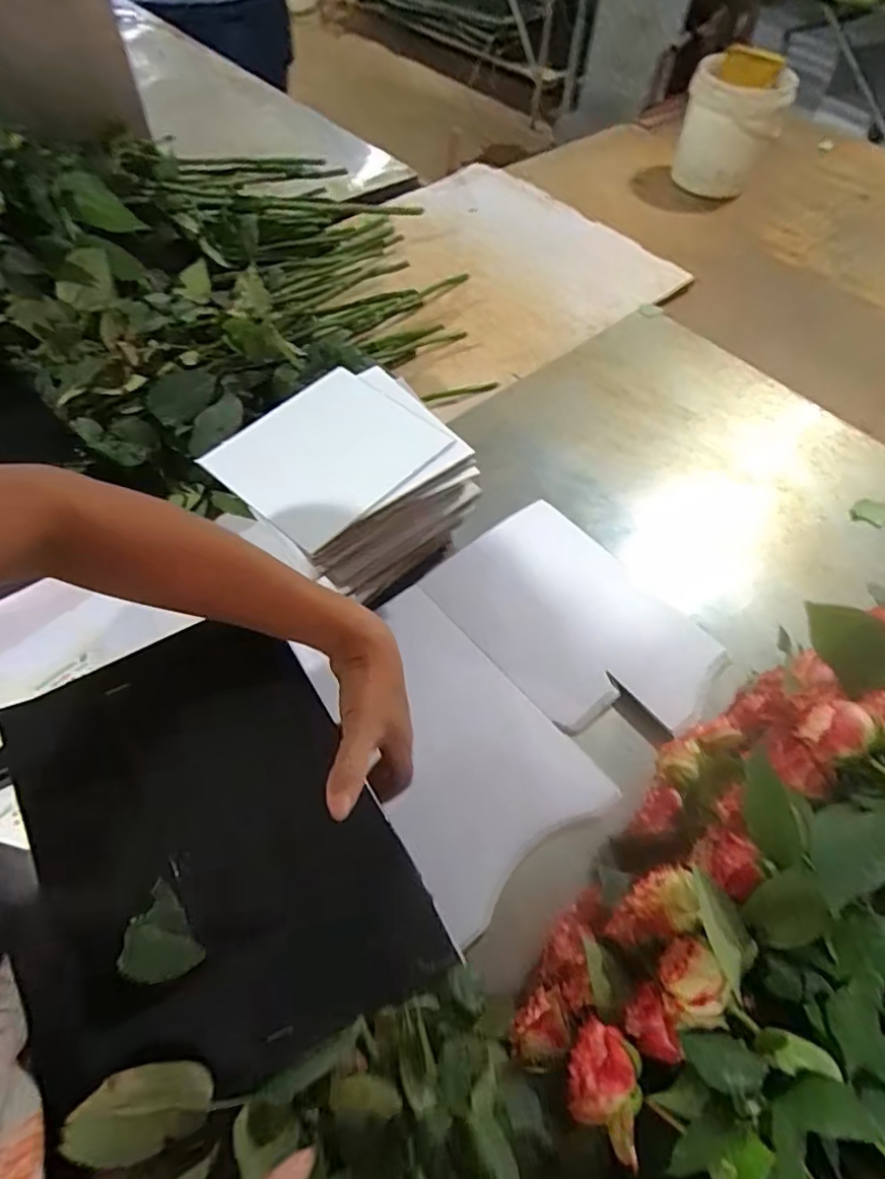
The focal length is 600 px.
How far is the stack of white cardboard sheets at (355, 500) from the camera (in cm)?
61.5
